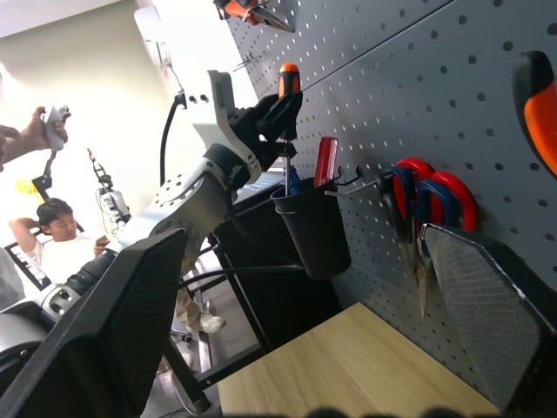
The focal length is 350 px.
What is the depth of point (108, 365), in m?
0.061
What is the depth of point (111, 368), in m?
0.062
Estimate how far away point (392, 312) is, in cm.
49.7
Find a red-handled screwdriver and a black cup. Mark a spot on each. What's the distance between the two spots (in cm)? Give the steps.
Red-handled screwdriver: at (325, 162), depth ≈ 39.4 cm
Black cup: at (312, 224), depth ≈ 39.8 cm
Offset in the image plane ≈ 7.2 cm
Depth offset = 39.8 - 39.4 = 0.4 cm
Straight-line distance = √(offset in the image plane² + depth offset²) = √(7.2² + 0.4²) = 7.2 cm
